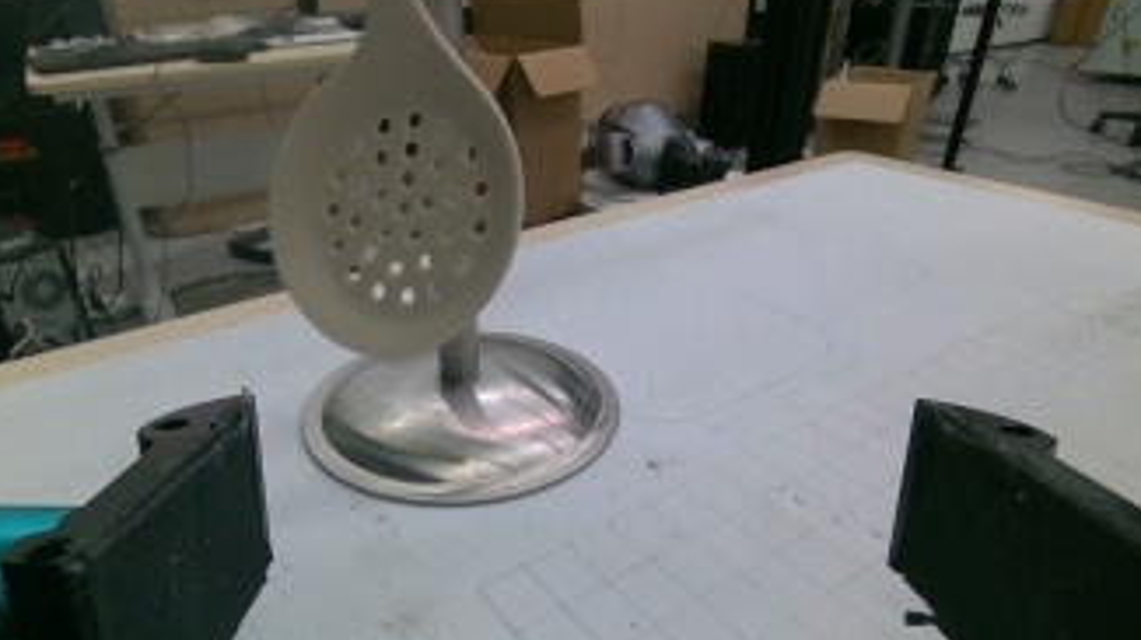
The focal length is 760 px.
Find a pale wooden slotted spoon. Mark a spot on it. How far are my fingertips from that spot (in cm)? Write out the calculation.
Where the fingertips would meet: pixel (569, 449), depth ≈ 11.4 cm
Pale wooden slotted spoon: pixel (397, 183), depth ≈ 26.8 cm
Ahead = object depth - fingertip depth = 26.8 - 11.4 = 15.4 cm
Right of the fingertips ≈ -4.8 cm
Down from the fingertips ≈ -8.3 cm
Total distance = √(ahead² + right² + down²) = √(15.4² + (-4.8)² + (-8.3)²) = 18.1 cm
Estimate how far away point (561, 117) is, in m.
2.389
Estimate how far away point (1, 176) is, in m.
2.298
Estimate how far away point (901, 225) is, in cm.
57.1
